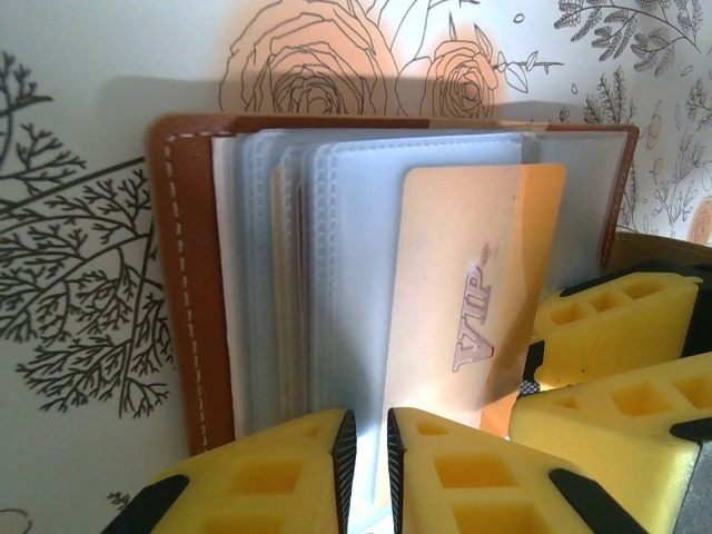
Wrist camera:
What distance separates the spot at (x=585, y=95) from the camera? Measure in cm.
14.0 cm
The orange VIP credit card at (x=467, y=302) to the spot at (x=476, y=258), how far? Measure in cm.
1.1 cm
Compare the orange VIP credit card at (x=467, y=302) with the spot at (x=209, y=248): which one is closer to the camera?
The spot at (x=209, y=248)
